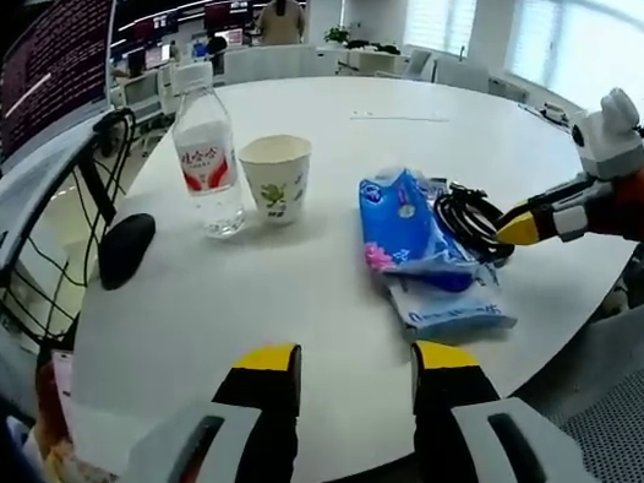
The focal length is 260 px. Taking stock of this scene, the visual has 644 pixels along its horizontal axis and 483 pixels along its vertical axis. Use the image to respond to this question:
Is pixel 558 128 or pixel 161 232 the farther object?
pixel 558 128

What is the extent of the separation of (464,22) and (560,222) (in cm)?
385.5

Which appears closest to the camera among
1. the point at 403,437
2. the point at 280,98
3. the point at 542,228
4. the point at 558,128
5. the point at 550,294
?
the point at 403,437

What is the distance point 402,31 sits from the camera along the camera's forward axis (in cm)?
325.1

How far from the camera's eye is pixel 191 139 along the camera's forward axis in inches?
7.23

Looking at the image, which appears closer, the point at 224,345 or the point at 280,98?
the point at 224,345

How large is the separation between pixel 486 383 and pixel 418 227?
0.18 m

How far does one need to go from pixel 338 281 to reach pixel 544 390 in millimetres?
217

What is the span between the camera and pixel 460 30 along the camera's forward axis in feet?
7.29

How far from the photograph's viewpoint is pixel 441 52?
2720 millimetres

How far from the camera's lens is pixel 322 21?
3.96 metres

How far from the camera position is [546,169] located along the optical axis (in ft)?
1.39

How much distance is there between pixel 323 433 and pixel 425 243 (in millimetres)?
178

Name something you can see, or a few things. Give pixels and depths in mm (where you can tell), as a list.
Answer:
- coiled black cable (470,218)
- blue pack (415,247): 224 mm
- bottle (206,163): 201 mm
- white table (325,308): 209 mm
- mouse (125,250)
- cup (276,179): 232 mm

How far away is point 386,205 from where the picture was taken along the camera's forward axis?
26.6 centimetres

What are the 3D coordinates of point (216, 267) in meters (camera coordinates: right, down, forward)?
(-0.104, 0.026, 0.238)

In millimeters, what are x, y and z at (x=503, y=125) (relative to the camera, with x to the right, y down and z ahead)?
(586, -383, 630)

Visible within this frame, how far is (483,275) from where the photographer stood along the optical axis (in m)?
0.21
